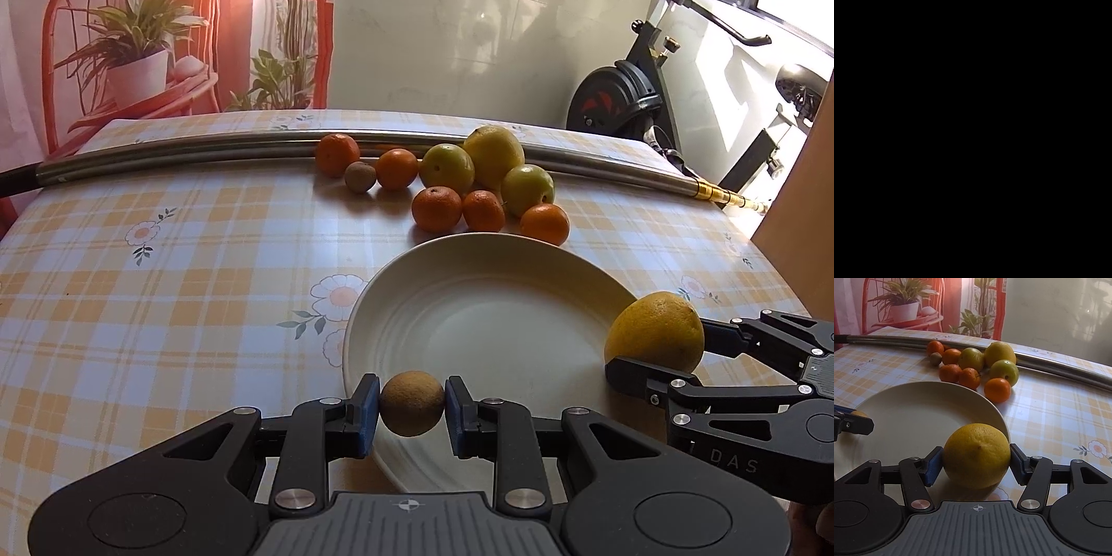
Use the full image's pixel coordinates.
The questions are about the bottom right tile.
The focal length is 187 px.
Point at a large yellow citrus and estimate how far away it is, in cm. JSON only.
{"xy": [977, 454], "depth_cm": 11.0}
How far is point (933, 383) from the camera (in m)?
0.255
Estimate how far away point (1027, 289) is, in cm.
110.3
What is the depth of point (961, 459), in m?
0.111
